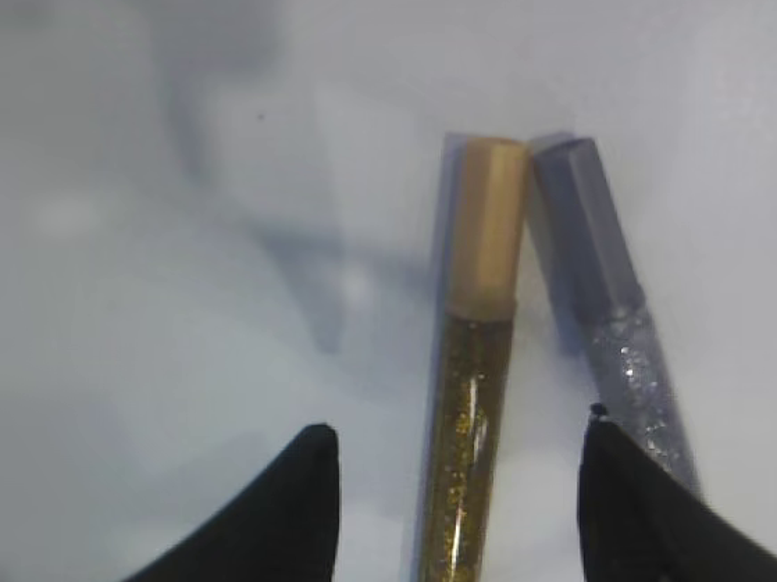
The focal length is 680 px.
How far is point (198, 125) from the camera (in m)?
0.127
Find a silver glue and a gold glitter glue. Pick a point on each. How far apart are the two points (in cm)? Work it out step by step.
Silver glue: pixel (599, 281), depth ~ 12.5 cm
Gold glitter glue: pixel (473, 397), depth ~ 13.2 cm
Offset in the image plane ~ 3.2 cm
Depth offset = 13.2 - 12.5 = 0.7 cm
Distance = sqrt(offset in the image plane**2 + depth offset**2) = sqrt(3.2**2 + 0.7**2) = 3.3 cm
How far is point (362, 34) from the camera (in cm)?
12.1
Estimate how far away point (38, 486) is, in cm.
15.4
